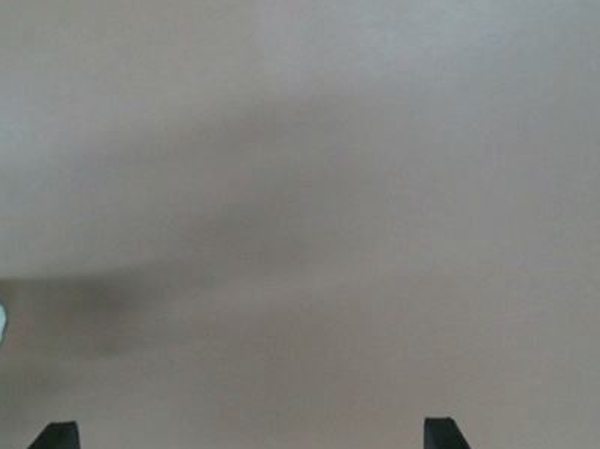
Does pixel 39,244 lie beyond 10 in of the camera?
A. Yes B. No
A. Yes

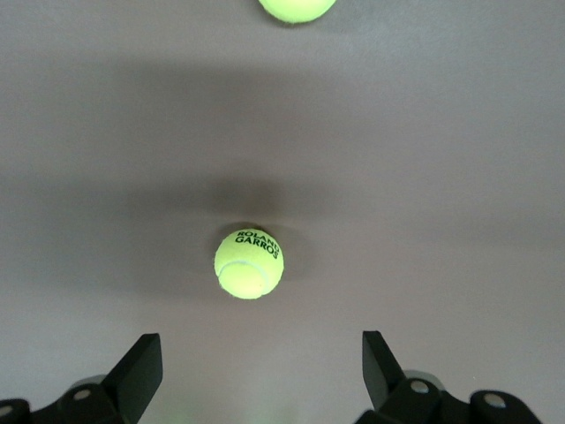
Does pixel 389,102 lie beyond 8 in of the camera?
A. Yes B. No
A. Yes

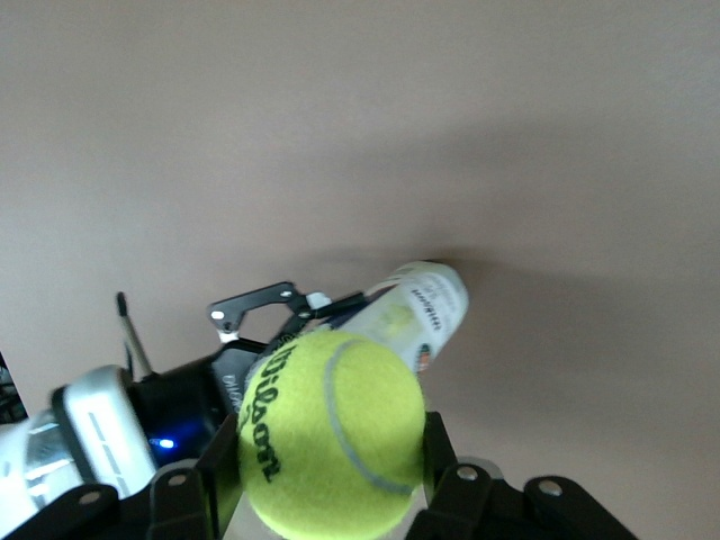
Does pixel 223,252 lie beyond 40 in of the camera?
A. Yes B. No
B. No

